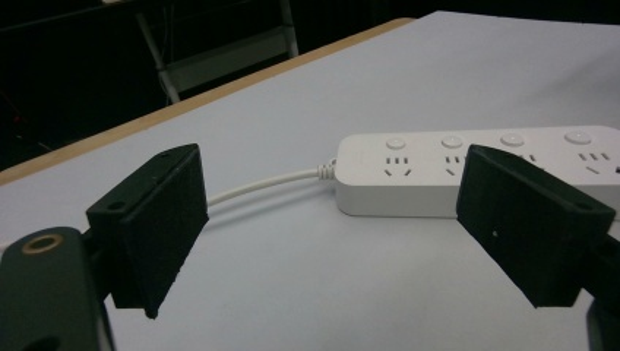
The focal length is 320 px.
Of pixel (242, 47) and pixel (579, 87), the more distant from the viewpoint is pixel (242, 47).
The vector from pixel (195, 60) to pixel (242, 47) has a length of 0.263 metres.
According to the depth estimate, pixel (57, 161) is 0.462 metres from the camera.
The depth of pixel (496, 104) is 0.337 metres.
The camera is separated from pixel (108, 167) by 0.369 metres.
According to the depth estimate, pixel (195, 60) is 1.709 metres from the camera.
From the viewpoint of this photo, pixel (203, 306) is 0.204 metres away.
